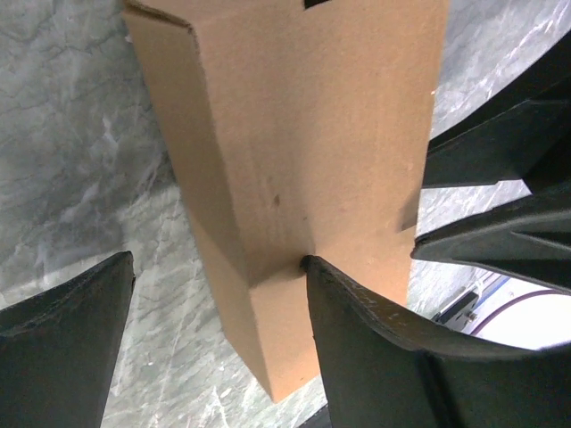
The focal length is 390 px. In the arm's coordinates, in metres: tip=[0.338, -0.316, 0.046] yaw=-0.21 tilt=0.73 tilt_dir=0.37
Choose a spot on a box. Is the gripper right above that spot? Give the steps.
Box: pixel (292, 85)
Spot straight below the gripper: (218, 261)
Offset right in the image: about 0.009 m
Offset up in the image: about 0.068 m
Image right, in the arm's axes = (cos(yaw), sin(yaw)) = (cos(-0.21), sin(-0.21)) = (0.978, -0.208)
Image up, in the arm's axes = (-sin(yaw), cos(yaw)) = (0.208, 0.978)
Move = offset right * image right + offset up * image up = 0.009 * (0.978, -0.208) + 0.068 * (0.208, 0.978) = (0.023, 0.065) m
Goal = tip + move = (0.338, -0.316) + (0.023, 0.065) = (0.361, -0.251) m
Distance to move = sqrt(0.023^2 + 0.065^2) = 0.069 m
Lined up (within 0.02 m)? 0.069 >= 0.02, so no
